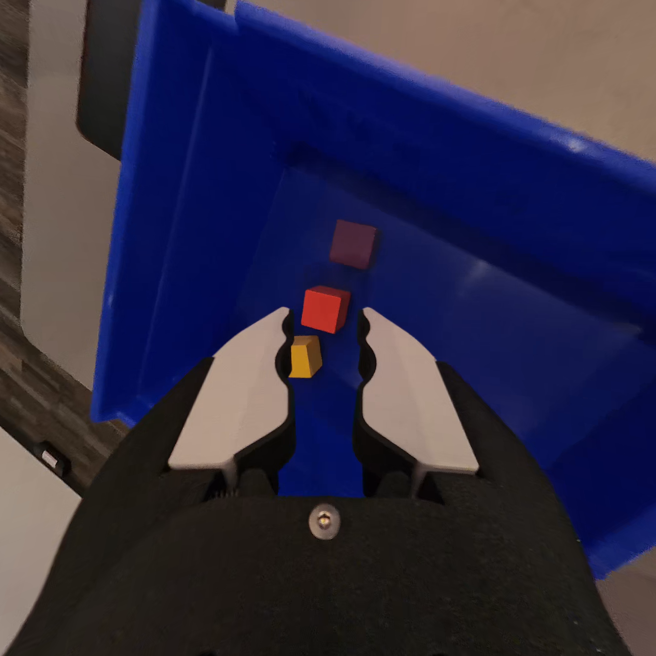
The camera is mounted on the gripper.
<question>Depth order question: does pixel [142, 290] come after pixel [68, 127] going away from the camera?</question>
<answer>no</answer>
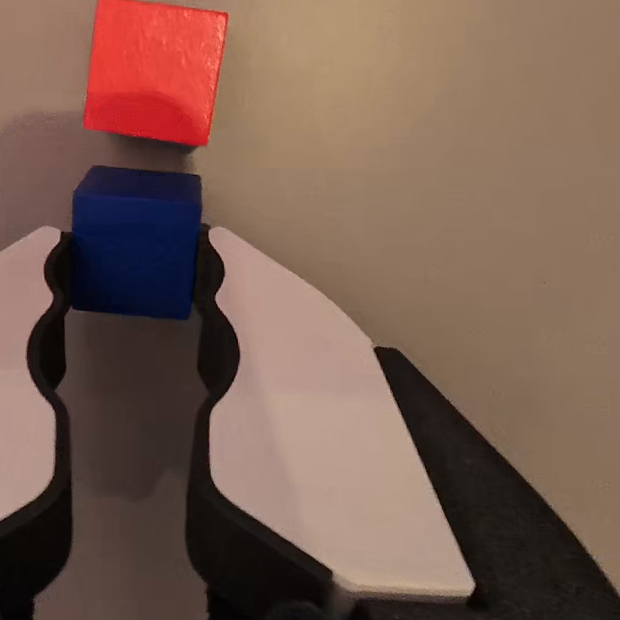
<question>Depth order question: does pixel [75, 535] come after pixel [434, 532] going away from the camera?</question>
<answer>yes</answer>
